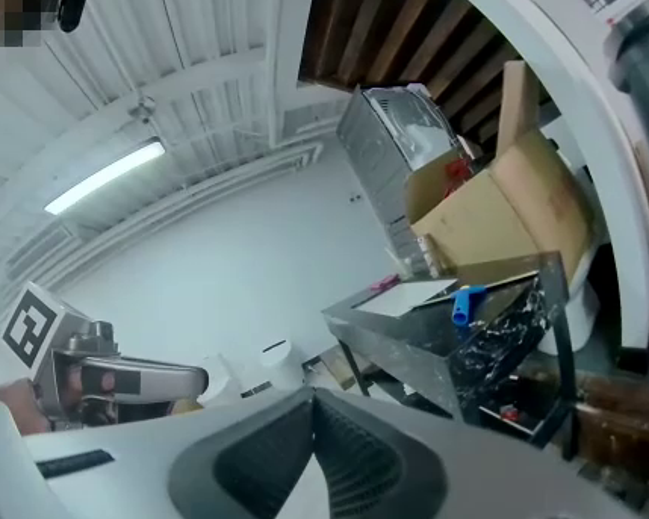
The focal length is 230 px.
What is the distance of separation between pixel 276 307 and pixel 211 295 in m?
0.812

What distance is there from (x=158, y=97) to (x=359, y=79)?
174.1 cm

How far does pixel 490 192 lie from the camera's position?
57.4cm

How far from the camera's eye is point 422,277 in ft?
3.293

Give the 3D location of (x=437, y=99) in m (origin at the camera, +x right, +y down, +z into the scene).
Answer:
(1.104, -1.565, 1.872)

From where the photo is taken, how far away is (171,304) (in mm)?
2389

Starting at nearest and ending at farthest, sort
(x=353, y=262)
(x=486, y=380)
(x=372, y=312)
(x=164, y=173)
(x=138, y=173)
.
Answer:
1. (x=486, y=380)
2. (x=372, y=312)
3. (x=138, y=173)
4. (x=164, y=173)
5. (x=353, y=262)

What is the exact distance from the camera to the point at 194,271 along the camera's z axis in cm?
253.0

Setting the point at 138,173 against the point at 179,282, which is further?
the point at 179,282

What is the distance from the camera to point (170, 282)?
2430 mm

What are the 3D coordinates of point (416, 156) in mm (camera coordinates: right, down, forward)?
(539, -605, 1241)

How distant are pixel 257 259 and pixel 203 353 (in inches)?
52.83

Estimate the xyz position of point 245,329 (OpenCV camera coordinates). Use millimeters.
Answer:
(-951, 837, 2568)

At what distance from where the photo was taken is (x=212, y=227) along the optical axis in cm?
268.2

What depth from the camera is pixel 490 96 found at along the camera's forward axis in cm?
167.5

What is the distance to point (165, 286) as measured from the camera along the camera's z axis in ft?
7.893

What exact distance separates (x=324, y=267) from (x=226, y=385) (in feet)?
6.093

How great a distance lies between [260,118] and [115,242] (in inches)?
89.35

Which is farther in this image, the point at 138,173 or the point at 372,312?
the point at 138,173

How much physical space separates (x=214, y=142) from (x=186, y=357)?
100.31 inches

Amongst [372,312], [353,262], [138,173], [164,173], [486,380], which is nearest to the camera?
[486,380]

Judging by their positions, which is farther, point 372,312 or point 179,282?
point 179,282

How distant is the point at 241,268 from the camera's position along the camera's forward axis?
8.802 feet
